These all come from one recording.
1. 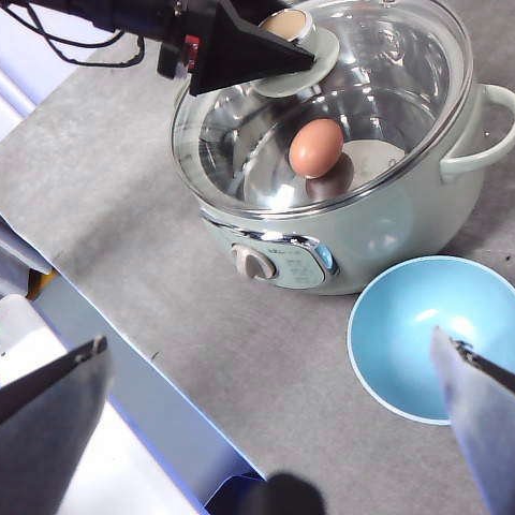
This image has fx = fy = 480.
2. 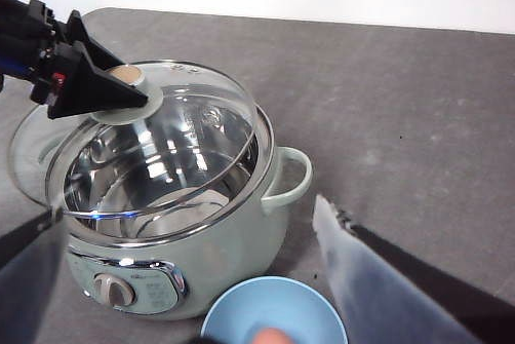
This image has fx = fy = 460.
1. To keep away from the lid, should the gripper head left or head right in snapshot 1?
Left
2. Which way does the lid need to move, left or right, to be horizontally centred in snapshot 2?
Right
